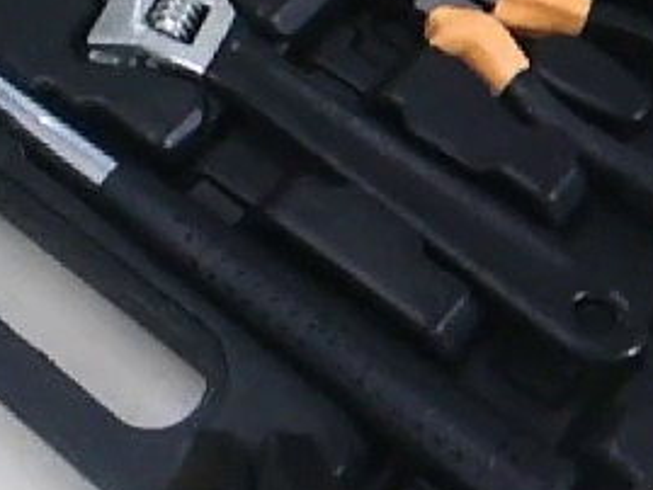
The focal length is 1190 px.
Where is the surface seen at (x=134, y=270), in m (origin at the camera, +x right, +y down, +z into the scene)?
(-0.044, 0.006, 0.275)

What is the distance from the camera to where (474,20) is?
32.2 cm

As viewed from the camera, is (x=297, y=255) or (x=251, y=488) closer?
(x=251, y=488)

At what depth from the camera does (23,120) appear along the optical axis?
0.299 meters

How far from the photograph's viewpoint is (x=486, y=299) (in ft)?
0.922

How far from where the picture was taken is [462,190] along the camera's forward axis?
29.2 cm

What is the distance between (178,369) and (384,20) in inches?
4.55

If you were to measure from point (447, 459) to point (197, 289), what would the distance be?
2.71 inches

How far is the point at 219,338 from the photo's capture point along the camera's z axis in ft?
0.876

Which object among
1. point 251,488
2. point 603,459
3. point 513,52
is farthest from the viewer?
point 513,52

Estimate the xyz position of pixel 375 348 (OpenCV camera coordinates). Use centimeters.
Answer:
(1.1, 2.3, 27.2)

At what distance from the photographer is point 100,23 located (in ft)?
1.026

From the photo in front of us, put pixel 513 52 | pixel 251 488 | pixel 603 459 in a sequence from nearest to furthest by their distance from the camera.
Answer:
pixel 251 488, pixel 603 459, pixel 513 52

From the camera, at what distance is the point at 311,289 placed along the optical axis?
279 mm

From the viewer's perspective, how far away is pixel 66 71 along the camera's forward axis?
1.006ft

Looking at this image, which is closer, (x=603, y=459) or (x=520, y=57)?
(x=603, y=459)

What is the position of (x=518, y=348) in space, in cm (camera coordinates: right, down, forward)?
(4.4, 2.4, 28.2)

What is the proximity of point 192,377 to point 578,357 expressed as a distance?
89 millimetres

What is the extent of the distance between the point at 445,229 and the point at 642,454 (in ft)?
0.218

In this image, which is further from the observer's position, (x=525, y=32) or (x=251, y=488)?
(x=525, y=32)

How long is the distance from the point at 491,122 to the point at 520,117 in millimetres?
13

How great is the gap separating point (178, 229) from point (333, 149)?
44 mm

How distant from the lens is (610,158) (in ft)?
0.999
